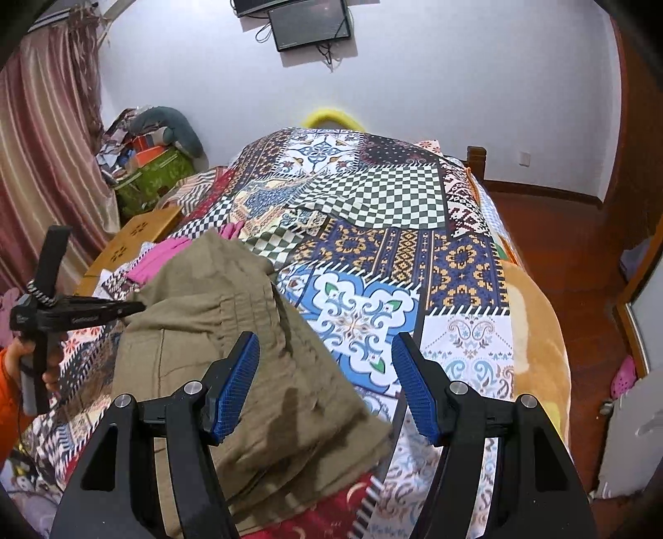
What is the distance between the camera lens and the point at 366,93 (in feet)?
3.646

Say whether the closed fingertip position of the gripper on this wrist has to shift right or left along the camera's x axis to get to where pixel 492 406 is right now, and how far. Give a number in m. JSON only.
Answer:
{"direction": "right", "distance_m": 0.055}

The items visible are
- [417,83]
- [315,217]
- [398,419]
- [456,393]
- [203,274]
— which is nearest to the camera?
[456,393]

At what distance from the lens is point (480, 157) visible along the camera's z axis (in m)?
0.693

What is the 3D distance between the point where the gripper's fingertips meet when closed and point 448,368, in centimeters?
14.8

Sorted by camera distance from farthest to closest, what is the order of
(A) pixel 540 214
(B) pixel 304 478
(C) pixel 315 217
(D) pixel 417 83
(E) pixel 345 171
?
(A) pixel 540 214
(D) pixel 417 83
(E) pixel 345 171
(C) pixel 315 217
(B) pixel 304 478

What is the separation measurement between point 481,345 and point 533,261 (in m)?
1.145

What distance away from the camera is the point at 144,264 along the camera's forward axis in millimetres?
443

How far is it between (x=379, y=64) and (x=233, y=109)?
0.889 metres

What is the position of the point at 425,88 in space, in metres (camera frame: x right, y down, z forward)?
(0.539, -0.988, 1.011)

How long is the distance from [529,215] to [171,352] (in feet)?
5.691

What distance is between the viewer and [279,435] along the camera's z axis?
4.61 inches

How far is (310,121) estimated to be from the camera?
1.256 m

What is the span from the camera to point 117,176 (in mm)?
1192

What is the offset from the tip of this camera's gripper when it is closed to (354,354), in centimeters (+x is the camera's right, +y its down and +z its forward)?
(2.8, 4.0, 11.0)

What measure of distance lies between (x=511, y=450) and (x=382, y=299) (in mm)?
234

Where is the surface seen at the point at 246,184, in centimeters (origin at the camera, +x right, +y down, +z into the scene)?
(-18.8, -22.2, 58.1)

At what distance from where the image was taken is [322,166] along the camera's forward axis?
57.2 centimetres

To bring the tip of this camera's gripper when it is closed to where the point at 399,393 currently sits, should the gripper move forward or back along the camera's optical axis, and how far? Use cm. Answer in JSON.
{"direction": "forward", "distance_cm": 7.4}

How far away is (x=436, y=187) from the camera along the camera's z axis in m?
0.414

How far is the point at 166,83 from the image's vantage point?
1.100 meters

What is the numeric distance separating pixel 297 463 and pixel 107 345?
32.6 centimetres

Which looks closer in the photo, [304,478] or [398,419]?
[304,478]

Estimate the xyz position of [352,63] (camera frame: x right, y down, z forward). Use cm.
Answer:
(14.7, -110.1, 99.5)

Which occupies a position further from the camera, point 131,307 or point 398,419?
point 131,307

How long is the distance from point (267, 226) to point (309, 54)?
4.036 ft
